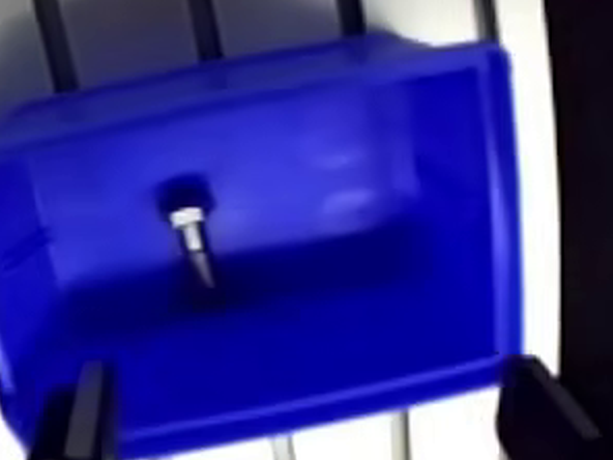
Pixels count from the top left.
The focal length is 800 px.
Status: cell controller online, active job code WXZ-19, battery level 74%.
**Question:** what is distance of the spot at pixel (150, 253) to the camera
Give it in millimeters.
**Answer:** 279

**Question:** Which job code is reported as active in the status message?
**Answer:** The active job code is WXZ-19.

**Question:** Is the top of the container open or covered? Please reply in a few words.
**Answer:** Open at the top.

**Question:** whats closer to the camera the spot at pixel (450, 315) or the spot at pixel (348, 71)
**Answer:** spot at pixel (348, 71)

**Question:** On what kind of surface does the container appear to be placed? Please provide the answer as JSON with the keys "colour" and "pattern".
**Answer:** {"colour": "white or pale", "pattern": "separated by dark stripes or gaps"}

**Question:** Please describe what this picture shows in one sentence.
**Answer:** The picture shows a rectangular blue plastic bin holding a single small object with a silver, metallic-looking shaft and a dark head, with dark gripper parts visible at the lower edges.

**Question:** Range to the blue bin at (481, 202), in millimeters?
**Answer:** 229

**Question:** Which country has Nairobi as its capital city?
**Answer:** Nairobi is the capital city of Kenya.

